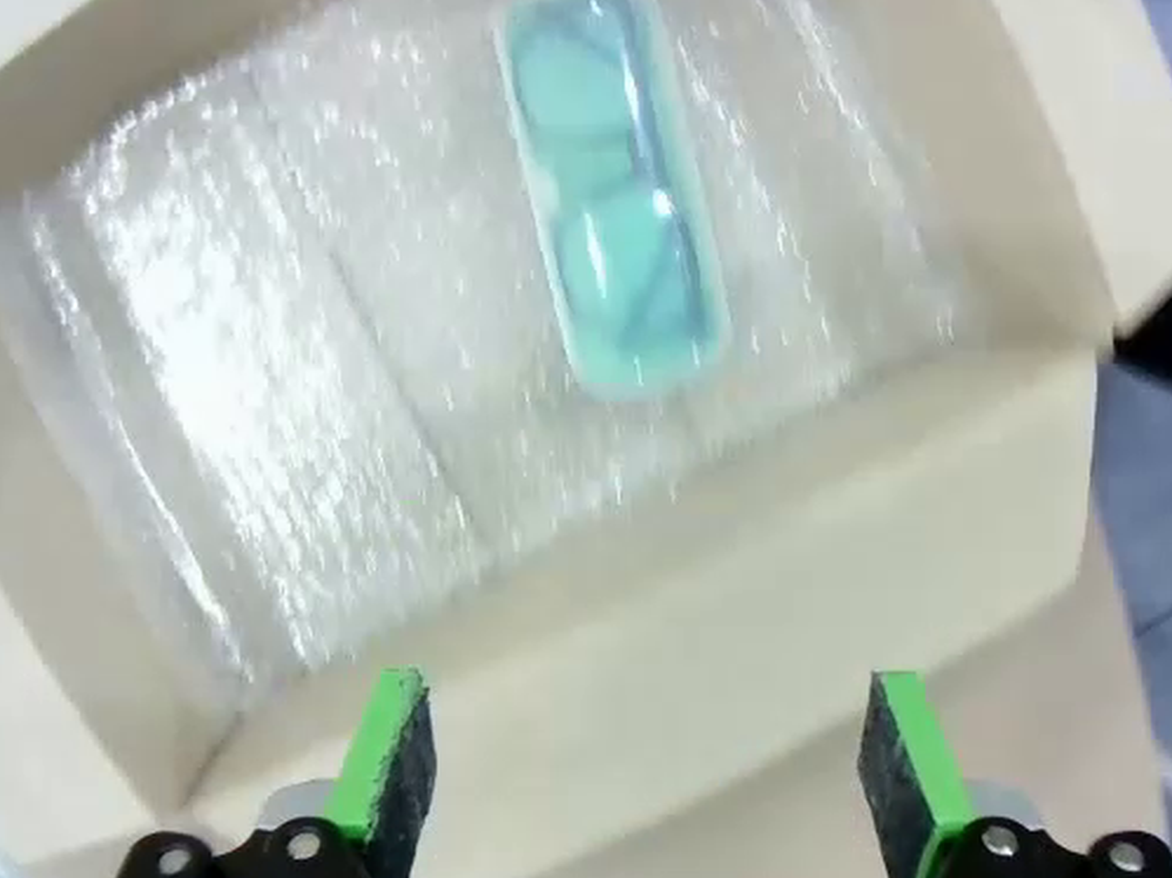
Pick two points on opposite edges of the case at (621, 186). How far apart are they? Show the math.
Actual size: about 6.1 cm
Edges: (534, 207), (699, 168)
Apparent size = sqrt((699 - 534)^2 + (207 - 168)^2) = 170 px
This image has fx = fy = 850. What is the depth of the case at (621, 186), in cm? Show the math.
Depth = focal length * actual size / apparent size = 850 * 6.1 / 170 = 30.5 cm
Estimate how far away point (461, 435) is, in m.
0.320
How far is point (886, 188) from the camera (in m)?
0.319
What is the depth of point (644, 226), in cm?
29.1
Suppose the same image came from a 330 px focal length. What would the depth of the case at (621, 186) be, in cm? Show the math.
Depth = focal length * actual size / apparent size = 330 * 6.1 / 170 = 11.8 cm
